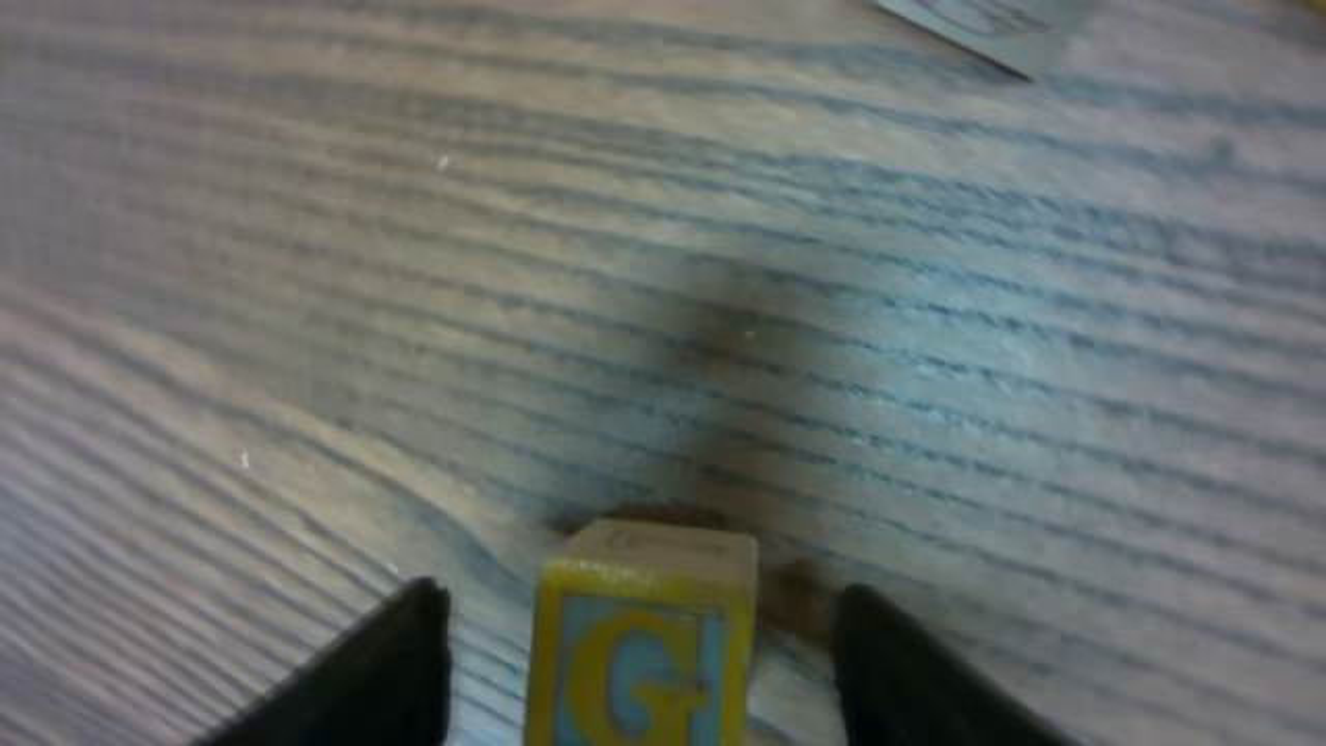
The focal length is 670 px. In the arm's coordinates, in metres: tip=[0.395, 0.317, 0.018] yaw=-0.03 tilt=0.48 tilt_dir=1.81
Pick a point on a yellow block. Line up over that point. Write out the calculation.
Yellow block: pixel (647, 583)
Where the gripper would land: (655, 616)
Error right in the picture ≈ 0.000 m
Error up in the picture ≈ 0.007 m
Picture right, in the arm's axes = (cos(yaw), sin(yaw)) = (cos(-0.03), sin(-0.03)) = (1.000, -0.030)
Picture up, in the arm's axes = (-sin(yaw), cos(yaw)) = (0.030, 1.000)
Move = error right × picture right + error up × picture up = 0.000 × (1.000, -0.030) + 0.007 × (0.030, 1.000) = (0.000, 0.007) m
New position = tip + move = (0.395, 0.317) + (0.000, 0.007) = (0.395, 0.324) m
Distance to move = √(0.000² + 0.007²) = 0.007 m
Lined up before the move (within 0.02 m)? 0.007 < 0.02, so yes
